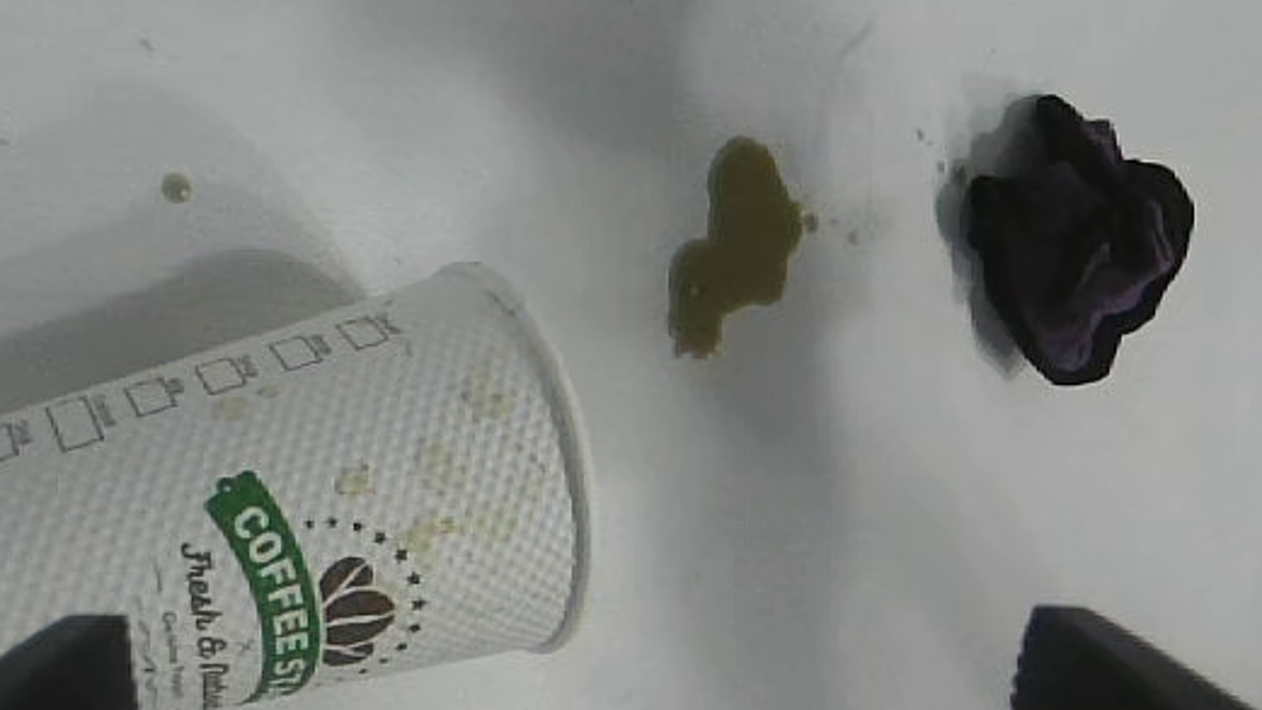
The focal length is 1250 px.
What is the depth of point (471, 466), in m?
0.234
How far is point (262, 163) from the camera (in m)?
0.293
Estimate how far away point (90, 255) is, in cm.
27.3
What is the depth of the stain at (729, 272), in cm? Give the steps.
True size: about 6.6 cm
Edges: (696, 355), (774, 161)
Size in pixels = sqrt((774 - 696)^2 + (355 - 161)^2) = 209 px
Depth = focal length * true size / size in pixels = 1250 * 6.6 / 209 = 39.5 cm
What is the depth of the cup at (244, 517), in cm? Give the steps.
True size: about 6.8 cm
Edges: (209, 353), (283, 697)
Size in pixels = sqrt((283 - 209)^2 + (697 - 353)^2) = 352 px
Depth = focal length * true size / size in pixels = 1250 * 6.8 / 352 = 24.1 cm
